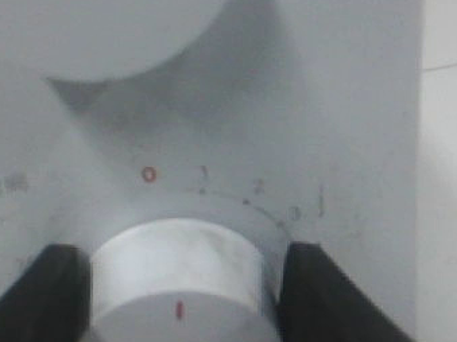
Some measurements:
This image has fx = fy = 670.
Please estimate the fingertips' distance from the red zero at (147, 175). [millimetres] 25mm.
